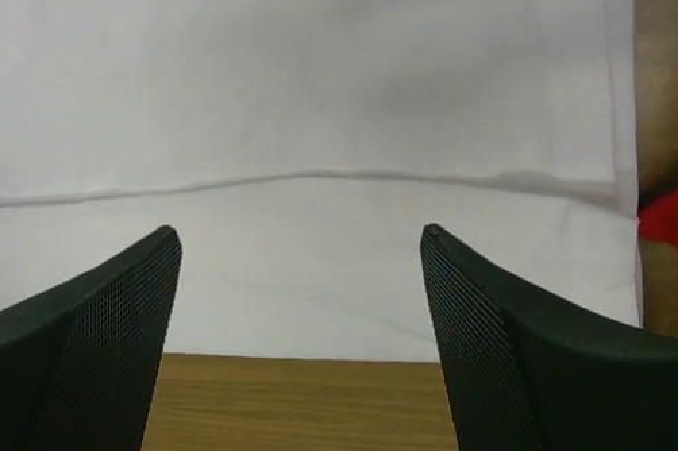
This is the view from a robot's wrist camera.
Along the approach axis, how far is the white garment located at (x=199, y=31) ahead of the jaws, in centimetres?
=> 11.1 centimetres ahead.
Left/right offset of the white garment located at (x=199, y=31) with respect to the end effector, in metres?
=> Close to 0.044 metres left.
